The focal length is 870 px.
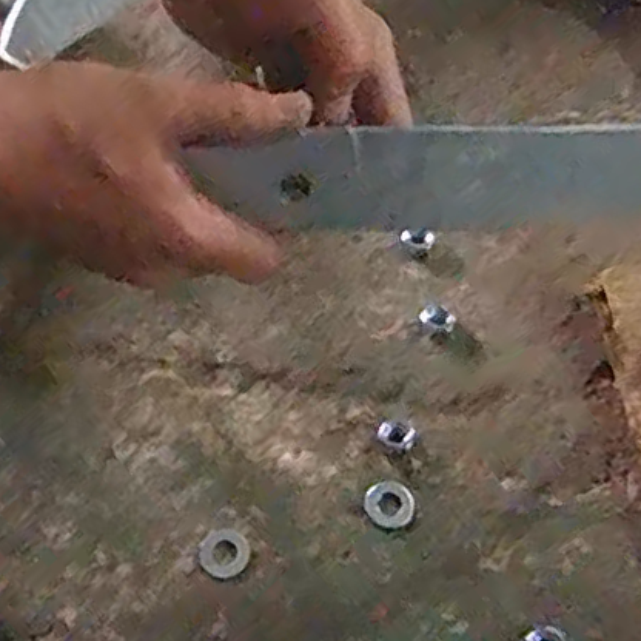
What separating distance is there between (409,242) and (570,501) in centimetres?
18.5

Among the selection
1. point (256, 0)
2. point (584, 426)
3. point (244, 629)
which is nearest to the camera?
point (256, 0)

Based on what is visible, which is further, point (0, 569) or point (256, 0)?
point (0, 569)

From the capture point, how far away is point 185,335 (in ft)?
1.682

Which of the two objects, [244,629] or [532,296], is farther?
[532,296]

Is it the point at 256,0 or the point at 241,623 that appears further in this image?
the point at 241,623

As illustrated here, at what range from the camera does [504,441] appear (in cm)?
48.1

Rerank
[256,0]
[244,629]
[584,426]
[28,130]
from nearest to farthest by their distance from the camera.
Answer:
[28,130] < [256,0] < [244,629] < [584,426]

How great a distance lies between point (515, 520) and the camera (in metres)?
0.457

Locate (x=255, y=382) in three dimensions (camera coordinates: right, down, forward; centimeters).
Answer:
(-3.8, 3.6, 49.7)

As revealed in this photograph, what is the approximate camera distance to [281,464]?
0.468 metres

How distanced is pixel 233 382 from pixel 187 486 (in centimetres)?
6.7

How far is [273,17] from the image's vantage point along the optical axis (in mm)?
371

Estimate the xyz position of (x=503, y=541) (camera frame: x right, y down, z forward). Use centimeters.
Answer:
(9.5, 11.5, 45.0)

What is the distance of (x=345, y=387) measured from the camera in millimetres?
497

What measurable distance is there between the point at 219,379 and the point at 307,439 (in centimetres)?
6.4

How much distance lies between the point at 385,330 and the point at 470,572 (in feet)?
0.488

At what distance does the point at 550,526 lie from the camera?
456mm

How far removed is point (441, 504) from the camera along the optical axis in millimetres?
459

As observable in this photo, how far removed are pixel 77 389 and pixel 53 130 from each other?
0.207 meters

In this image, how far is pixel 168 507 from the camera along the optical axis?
1.492 feet

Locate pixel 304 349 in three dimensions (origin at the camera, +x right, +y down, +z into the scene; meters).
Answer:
(-0.010, 0.017, 0.511)

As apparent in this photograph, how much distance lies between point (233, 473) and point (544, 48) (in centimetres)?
40.9
